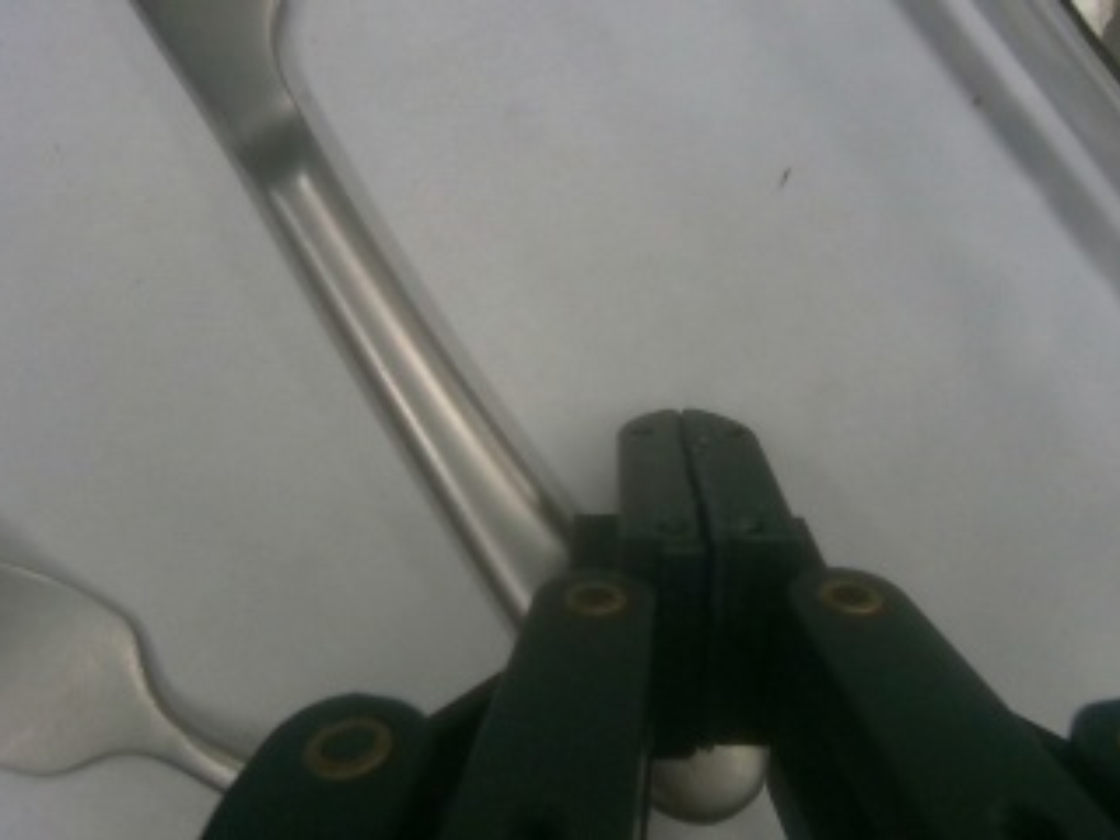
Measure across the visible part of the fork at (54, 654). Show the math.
True size ≈ 2.4 cm
Opposite edges: (26, 772), (71, 589)
Size in pixels = sqrt((71 - 26)^2 + (772 - 589)^2) = 188 px
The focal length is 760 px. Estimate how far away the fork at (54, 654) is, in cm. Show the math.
Distance from the camera = focal length * true size / size in pixels = 760 * 2.4 / 188 = 9.7 cm
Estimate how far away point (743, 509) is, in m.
0.07
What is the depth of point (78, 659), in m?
0.10
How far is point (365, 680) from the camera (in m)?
0.10
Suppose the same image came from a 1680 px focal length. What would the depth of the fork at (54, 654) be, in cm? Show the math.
Distance from the camera = focal length * true size / size in pixels = 1680 * 2.4 / 188 = 21.4 cm
